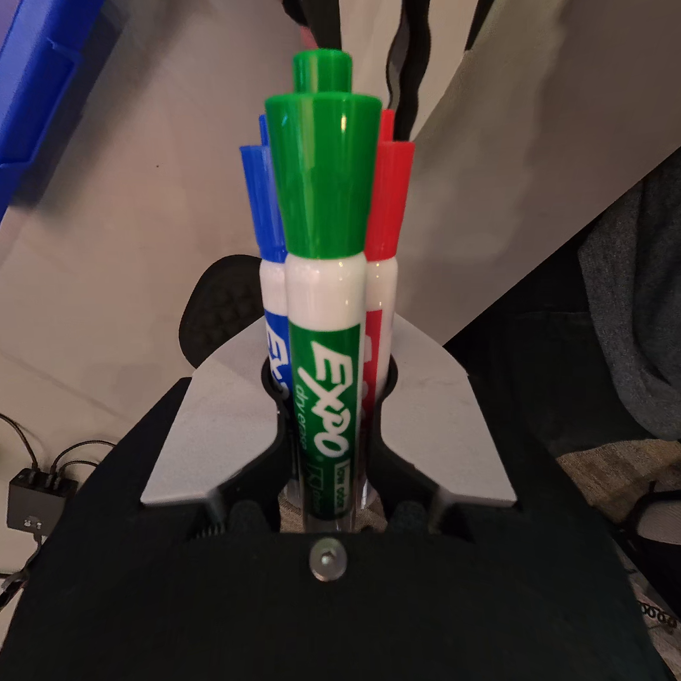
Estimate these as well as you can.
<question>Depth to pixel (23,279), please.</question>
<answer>approximately 256 millimetres</answer>
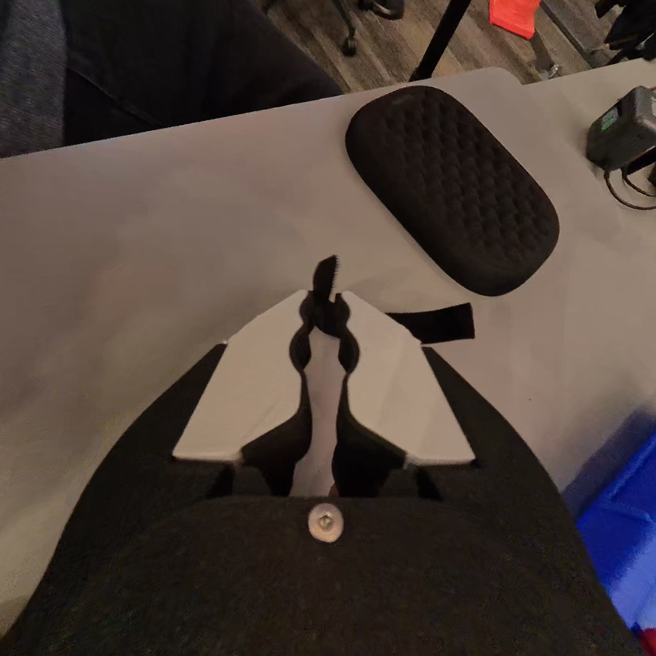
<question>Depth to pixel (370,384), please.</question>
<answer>approximately 81 millimetres</answer>
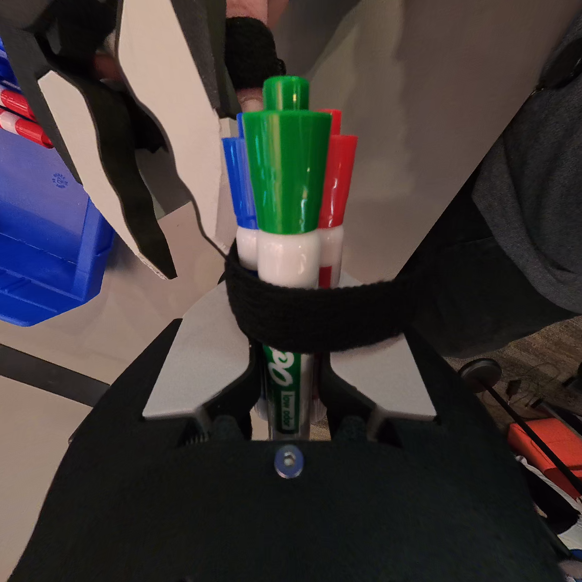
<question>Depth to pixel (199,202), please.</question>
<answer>approximately 93 millimetres</answer>
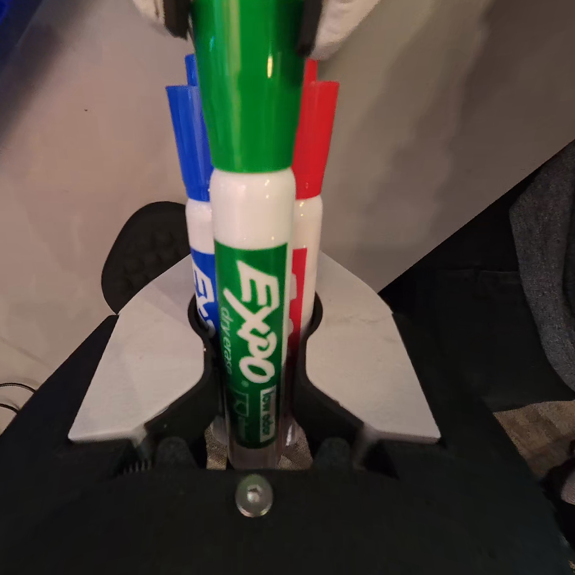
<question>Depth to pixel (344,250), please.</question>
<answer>approximately 280 millimetres</answer>
